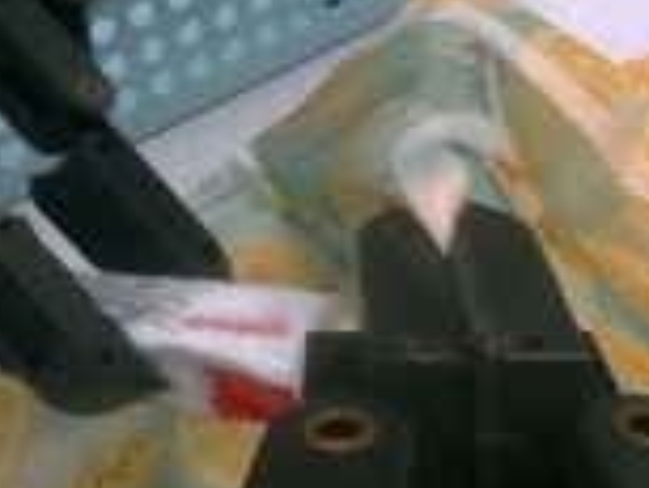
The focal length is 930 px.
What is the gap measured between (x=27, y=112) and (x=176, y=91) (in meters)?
0.172

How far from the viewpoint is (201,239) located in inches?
6.79

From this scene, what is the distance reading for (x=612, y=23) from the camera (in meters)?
0.369

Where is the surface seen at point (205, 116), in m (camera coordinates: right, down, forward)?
(-0.046, -0.049, 0.359)

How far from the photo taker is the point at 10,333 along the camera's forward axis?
0.498 ft

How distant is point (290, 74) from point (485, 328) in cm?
29.6

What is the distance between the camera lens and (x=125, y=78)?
326 mm

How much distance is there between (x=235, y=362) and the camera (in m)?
0.144

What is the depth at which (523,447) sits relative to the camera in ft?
0.261

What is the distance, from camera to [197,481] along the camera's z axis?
221 millimetres

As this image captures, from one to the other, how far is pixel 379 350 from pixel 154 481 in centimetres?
15.2

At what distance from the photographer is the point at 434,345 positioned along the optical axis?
0.083 meters

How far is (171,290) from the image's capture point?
0.161 meters

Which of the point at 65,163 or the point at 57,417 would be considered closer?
the point at 65,163

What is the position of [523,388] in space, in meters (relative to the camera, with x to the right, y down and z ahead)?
(0.017, 0.012, 0.079)

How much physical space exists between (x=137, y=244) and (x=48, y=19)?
44mm

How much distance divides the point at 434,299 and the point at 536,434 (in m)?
0.018

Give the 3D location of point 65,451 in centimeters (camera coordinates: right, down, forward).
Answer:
(-6.0, 4.9, 21.9)

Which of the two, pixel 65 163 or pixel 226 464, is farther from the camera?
pixel 226 464

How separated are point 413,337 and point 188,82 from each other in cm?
27.5
